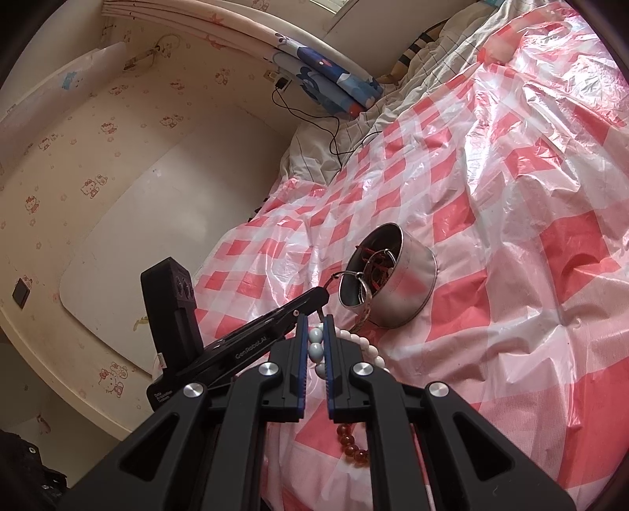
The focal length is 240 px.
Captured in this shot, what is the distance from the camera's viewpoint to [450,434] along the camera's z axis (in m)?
0.043

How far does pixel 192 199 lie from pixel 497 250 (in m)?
0.978

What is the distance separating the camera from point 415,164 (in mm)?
361

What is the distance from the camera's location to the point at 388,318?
8.43 inches

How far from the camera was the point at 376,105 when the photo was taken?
0.707m

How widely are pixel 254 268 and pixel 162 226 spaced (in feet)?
1.680

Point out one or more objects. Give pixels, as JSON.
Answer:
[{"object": "amber bead bracelet", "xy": [351, 443]}, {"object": "white bead bracelet", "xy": [365, 346]}, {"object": "wall", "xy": [98, 197]}]

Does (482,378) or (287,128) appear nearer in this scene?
(482,378)

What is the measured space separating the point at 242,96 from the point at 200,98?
251 mm

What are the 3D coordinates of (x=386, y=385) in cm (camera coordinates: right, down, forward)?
(2.2, 3.7, 6.6)

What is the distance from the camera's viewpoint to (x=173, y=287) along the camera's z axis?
15.3 centimetres

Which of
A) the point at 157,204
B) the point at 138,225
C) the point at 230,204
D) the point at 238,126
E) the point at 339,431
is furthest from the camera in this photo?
the point at 238,126

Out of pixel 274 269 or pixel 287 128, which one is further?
pixel 287 128

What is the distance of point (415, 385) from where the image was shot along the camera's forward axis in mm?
153

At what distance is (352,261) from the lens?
0.280 meters

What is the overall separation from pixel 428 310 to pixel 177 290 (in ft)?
0.668

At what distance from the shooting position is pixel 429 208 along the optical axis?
0.263m

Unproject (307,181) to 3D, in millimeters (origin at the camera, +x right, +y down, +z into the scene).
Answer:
(-27, -278, 788)
